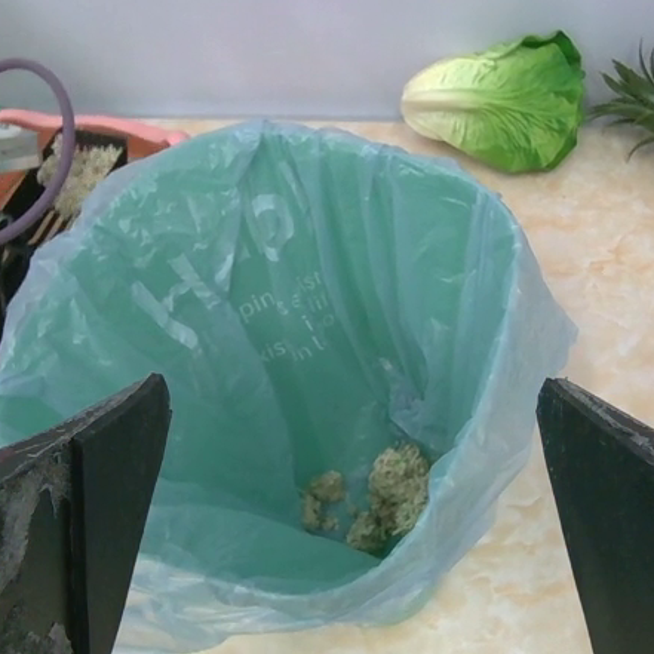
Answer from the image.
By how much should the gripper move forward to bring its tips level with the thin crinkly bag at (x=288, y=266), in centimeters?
18.5 cm

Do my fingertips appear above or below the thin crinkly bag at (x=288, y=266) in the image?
below

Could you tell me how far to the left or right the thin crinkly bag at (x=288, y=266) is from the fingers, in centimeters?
4.4 cm left

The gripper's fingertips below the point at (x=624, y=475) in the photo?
no

